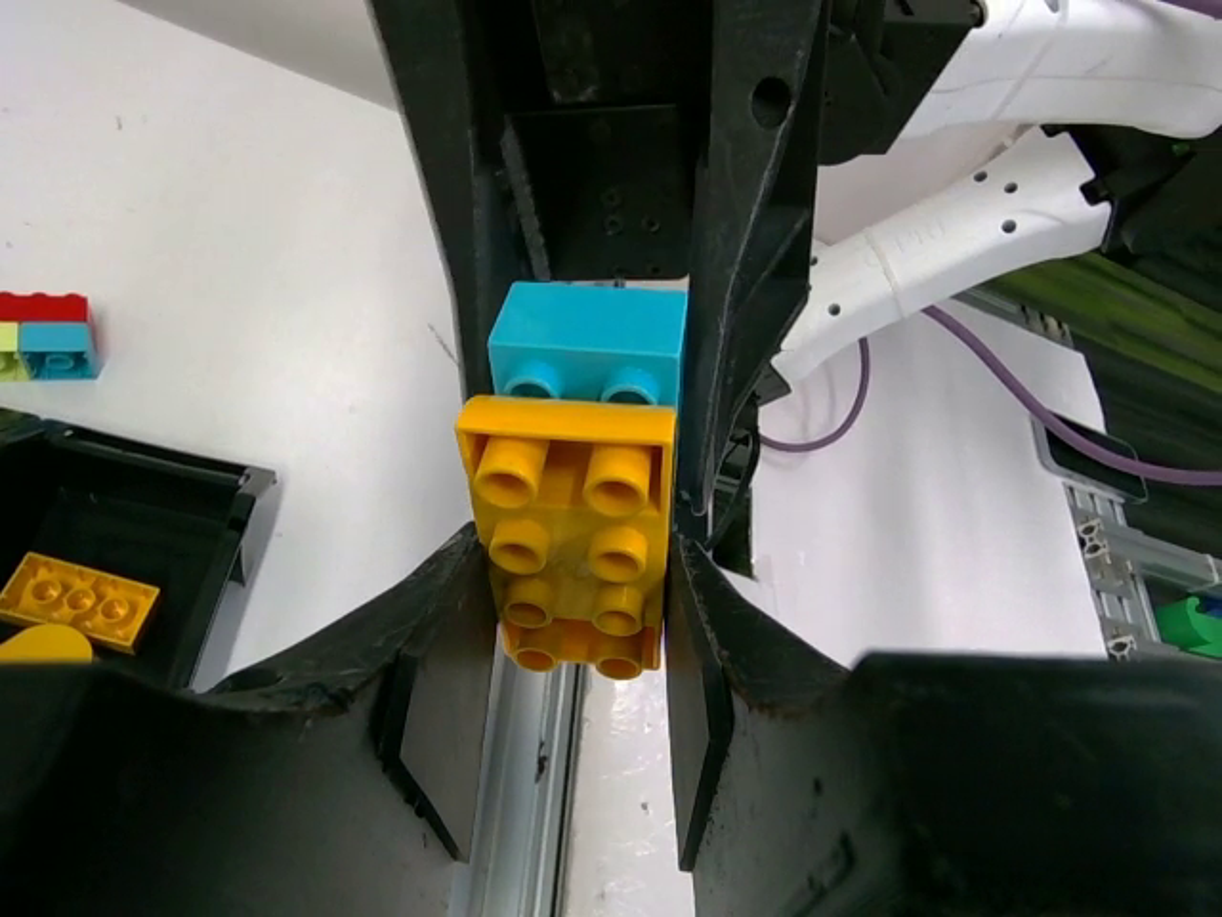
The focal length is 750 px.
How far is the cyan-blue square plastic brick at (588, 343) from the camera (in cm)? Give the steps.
Physical span ~ 3.1 cm
Edges: (491, 337), (680, 349)
Span in pixels = sqrt((680 - 491)**2 + (349 - 337)**2) = 189 px
Distance = focal length * physical span / span in pixels = 750 * 3.1 / 189 = 12.3 cm
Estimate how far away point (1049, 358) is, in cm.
87.9
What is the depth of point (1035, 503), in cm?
74.7
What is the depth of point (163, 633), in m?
0.399
